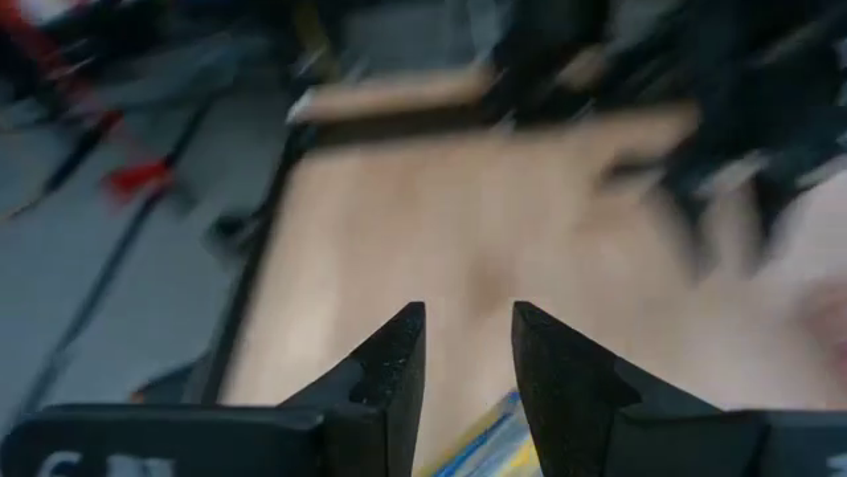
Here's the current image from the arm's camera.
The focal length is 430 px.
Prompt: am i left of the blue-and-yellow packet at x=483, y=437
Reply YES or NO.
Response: YES

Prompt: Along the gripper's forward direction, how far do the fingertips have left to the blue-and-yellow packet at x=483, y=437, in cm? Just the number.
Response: 17.8

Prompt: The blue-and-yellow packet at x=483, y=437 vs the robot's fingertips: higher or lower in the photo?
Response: lower

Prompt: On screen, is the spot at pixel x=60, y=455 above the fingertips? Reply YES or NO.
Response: NO

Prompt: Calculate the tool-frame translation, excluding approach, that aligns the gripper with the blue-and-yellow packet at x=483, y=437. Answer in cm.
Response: 3.5 to the right and 21.3 down

